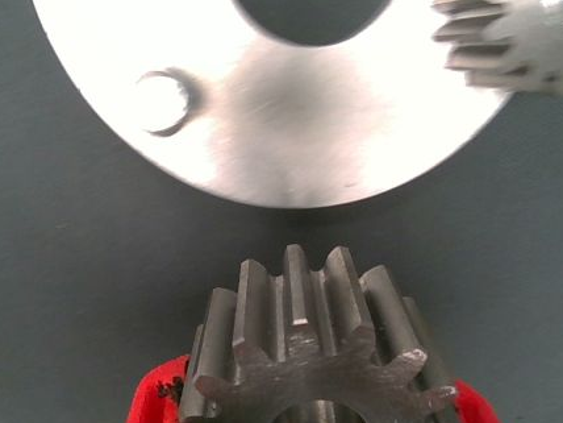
Relative to the camera, the bare peg seen at [163, 100] sits at a depth of 13.8 centimeters.
Between the smaller gear seen at [315, 397] and the surface at [228, 199], the one more in the foreground is the smaller gear seen at [315, 397].
From the lens, the surface at [561, 283] is about 18.6 centimeters away.
